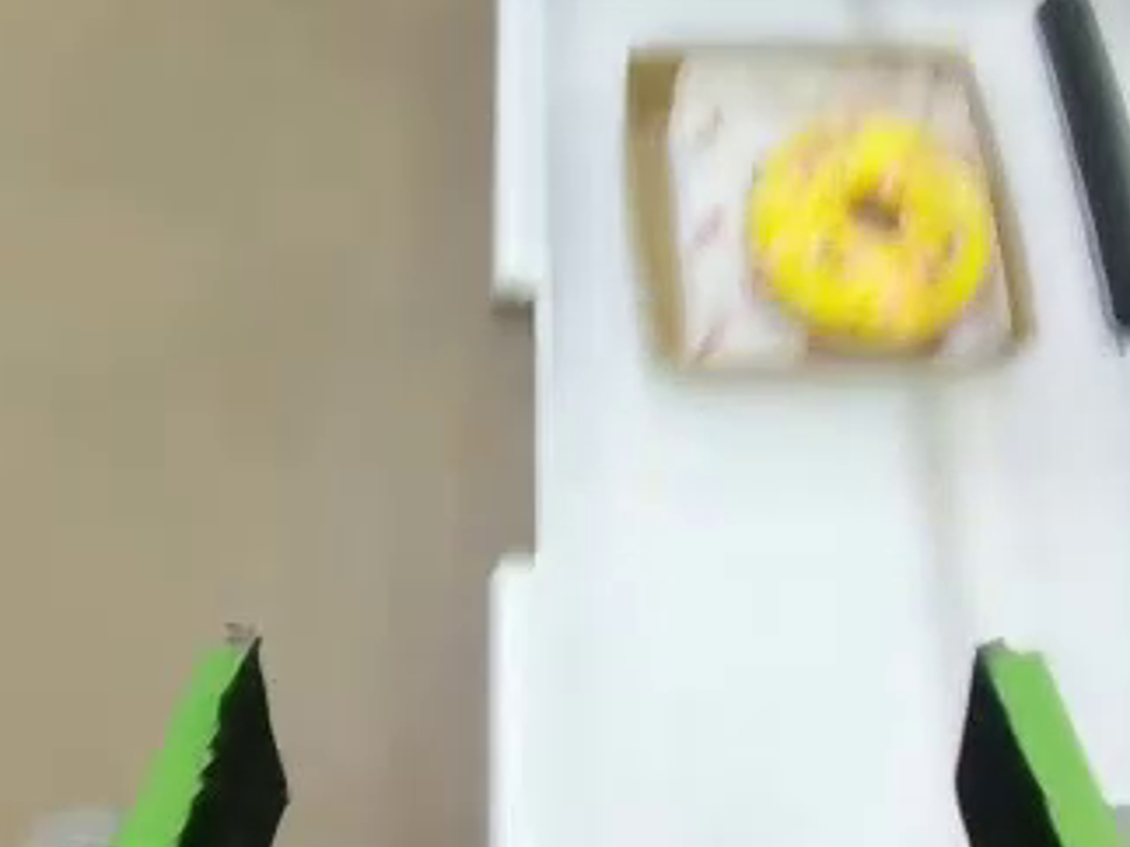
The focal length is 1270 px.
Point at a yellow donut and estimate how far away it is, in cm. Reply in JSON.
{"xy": [872, 229], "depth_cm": 46.0}
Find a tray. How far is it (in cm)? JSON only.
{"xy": [771, 572], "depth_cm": 43.0}
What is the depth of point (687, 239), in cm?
48.3
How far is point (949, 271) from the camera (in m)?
0.453
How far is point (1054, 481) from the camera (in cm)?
45.3
